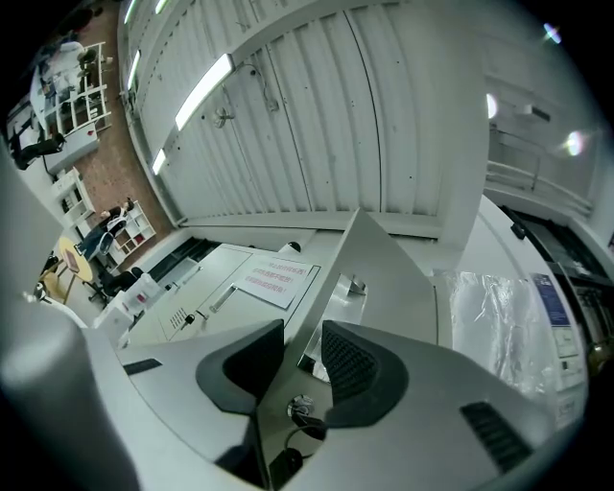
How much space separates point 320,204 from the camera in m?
1.512

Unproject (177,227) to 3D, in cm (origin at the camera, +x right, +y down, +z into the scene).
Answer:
(-373.6, -64.6, 351.0)

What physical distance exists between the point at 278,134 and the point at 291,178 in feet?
1.538

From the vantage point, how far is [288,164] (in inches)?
53.89

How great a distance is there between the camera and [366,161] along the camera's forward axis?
1050 mm

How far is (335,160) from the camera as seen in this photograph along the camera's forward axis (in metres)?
1.160

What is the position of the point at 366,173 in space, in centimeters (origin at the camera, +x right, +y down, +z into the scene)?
(54.5, -65.6, 110.6)

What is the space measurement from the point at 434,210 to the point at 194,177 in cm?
364.5

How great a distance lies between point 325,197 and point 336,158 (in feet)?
1.288

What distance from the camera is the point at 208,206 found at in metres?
2.615

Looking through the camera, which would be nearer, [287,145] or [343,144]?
[343,144]

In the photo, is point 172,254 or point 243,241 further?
point 172,254

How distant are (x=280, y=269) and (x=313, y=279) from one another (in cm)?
11.4

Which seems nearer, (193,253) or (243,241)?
(243,241)

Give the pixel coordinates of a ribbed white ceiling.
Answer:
(317,105)

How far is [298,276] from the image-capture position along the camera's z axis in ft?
1.306

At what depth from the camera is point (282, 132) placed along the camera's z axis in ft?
3.846

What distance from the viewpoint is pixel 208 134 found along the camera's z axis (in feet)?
4.924
